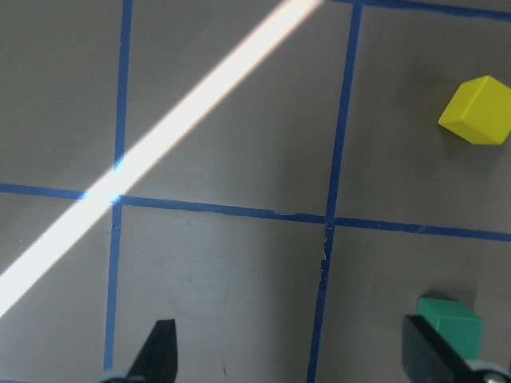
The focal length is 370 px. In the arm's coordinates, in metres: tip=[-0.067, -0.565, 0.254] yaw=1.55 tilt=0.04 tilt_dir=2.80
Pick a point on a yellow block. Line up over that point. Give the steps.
Yellow block: pixel (476, 115)
Where the gripper would land: (268, 225)
Offset right in the picture ≈ 0.202 m
Offset up in the picture ≈ 0.111 m
Picture right, in the arm's axes = (cos(yaw), sin(yaw)) = (cos(1.55), sin(1.55)) = (0.021, 1.000)
Picture up, in the arm's axes = (-sin(yaw), cos(yaw)) = (-1.000, 0.021)
Move = offset right * picture right + offset up * picture up = 0.202 * (0.021, 1.000) + 0.111 * (-1.000, 0.021) = (-0.107, 0.204) m
Target = tip + move = (-0.067, -0.565) + (-0.107, 0.204) = (-0.174, -0.361) m
Length of the move = sqrt((-0.107)^2 + 0.204^2) = 0.230 m
Lined up to begin with (within 0.02 m)? 0.230 >= 0.02, so no
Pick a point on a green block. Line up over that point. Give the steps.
Green block: pixel (449, 317)
Where the gripper would land: (268, 225)
Offset right in the picture ≈ 0.185 m
Offset up in the picture ≈ -0.094 m
Picture right, in the arm's axes = (cos(yaw), sin(yaw)) = (cos(1.55), sin(1.55)) = (0.021, 1.000)
Picture up, in the arm's axes = (-sin(yaw), cos(yaw)) = (-1.000, 0.021)
Move = offset right * picture right + offset up * picture up = 0.185 * (0.021, 1.000) + (-0.094) * (-1.000, 0.021) = (0.098, 0.183) m
Target = tip + move = (-0.067, -0.565) + (0.098, 0.183) = (0.031, -0.382) m
Length of the move = sqrt(0.098^2 + 0.183^2) = 0.208 m
Lined up to begin with (within 0.02 m)? 0.208 >= 0.02, so no
